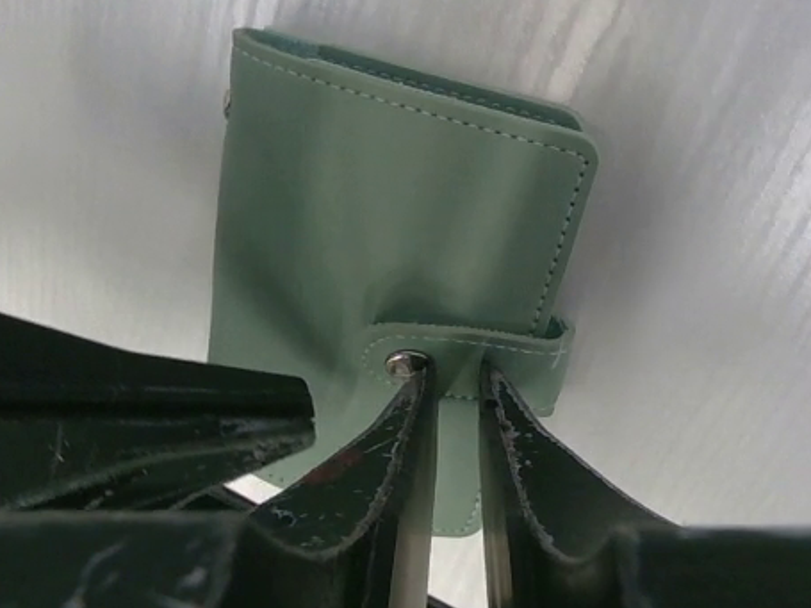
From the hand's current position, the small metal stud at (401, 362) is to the left.
